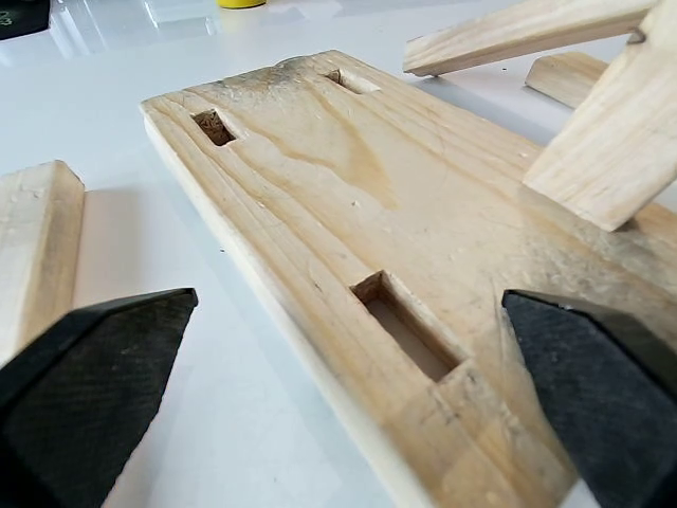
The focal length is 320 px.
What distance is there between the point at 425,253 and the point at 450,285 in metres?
0.013

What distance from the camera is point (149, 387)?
75 mm

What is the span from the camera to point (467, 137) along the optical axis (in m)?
0.137

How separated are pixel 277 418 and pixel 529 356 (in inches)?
2.75

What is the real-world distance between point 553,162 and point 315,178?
8.7 centimetres

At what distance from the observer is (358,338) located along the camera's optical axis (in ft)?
0.250

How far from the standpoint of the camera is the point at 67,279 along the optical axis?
0.121 meters

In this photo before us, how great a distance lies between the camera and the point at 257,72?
0.610 feet

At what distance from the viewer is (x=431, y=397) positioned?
0.065m

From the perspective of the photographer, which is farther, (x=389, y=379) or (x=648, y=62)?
(x=648, y=62)

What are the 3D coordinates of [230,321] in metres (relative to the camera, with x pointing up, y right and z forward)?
(-0.016, -0.042, 0.118)

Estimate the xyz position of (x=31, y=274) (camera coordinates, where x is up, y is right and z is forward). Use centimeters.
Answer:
(0.1, -10.3, 10.5)

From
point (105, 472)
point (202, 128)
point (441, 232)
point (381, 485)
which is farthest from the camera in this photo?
point (202, 128)

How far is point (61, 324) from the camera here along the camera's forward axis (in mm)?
62

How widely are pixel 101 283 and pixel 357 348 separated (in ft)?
0.368

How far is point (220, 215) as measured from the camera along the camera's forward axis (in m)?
0.108

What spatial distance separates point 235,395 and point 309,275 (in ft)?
0.144

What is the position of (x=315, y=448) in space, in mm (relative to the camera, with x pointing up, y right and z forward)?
(-48, -8, 90)

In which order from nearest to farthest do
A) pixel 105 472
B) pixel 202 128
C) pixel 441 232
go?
pixel 105 472 → pixel 441 232 → pixel 202 128

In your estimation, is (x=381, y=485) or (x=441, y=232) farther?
(x=441, y=232)

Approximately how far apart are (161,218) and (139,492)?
4.50 inches

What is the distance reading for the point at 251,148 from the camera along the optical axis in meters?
0.133

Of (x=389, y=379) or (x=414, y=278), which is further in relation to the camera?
(x=414, y=278)
